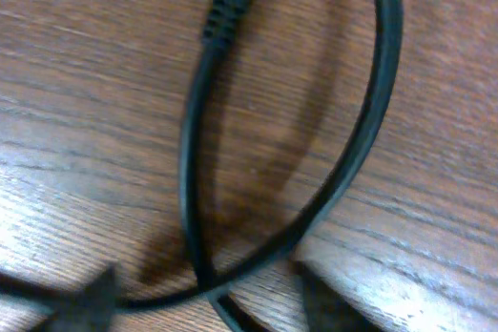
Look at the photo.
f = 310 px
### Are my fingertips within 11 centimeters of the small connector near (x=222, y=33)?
yes

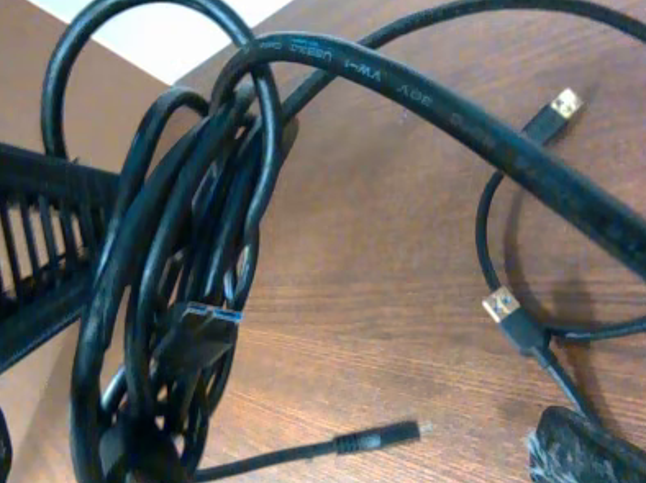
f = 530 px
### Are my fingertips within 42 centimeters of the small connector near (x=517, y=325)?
yes

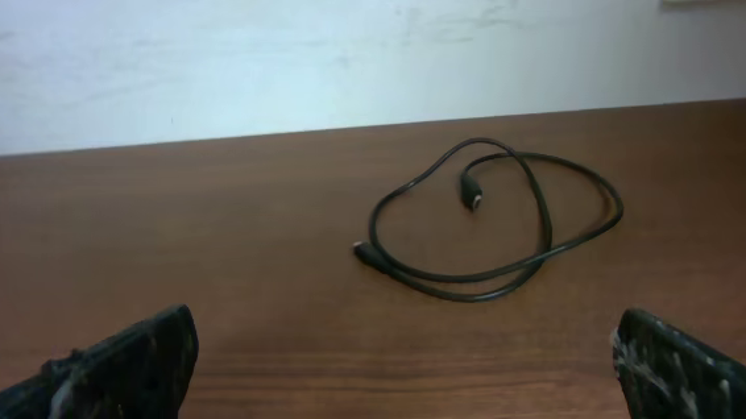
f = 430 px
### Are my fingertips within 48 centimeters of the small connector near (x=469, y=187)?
yes

